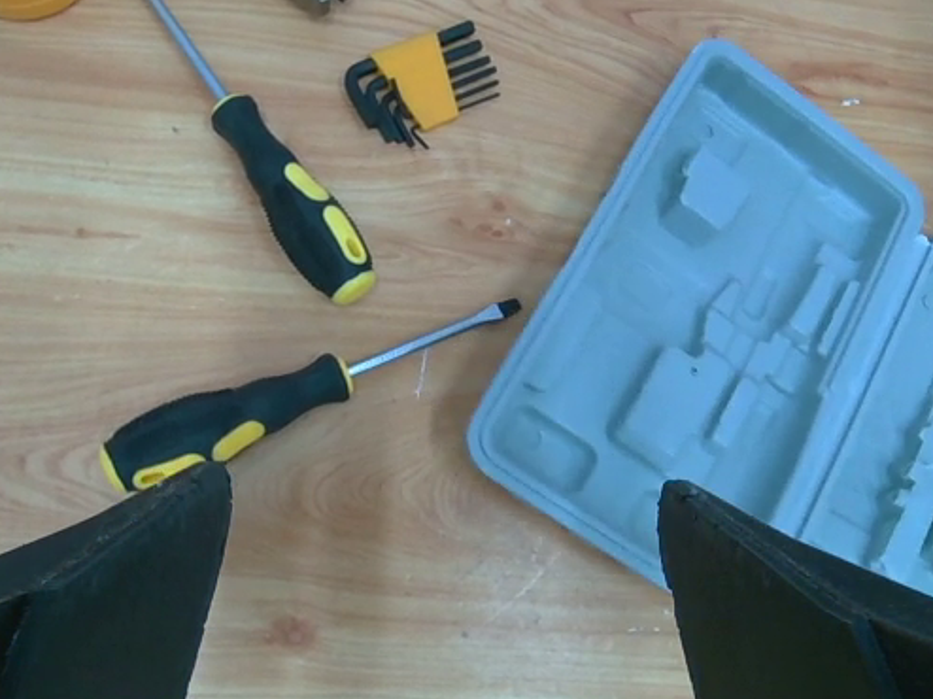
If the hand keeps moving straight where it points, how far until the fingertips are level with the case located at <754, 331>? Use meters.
0.133 m

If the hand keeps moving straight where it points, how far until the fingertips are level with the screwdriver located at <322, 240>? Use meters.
0.119 m

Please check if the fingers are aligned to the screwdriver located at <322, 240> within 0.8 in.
no

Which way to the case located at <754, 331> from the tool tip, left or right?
right

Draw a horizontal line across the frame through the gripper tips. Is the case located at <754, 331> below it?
no

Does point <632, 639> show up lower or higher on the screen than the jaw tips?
lower

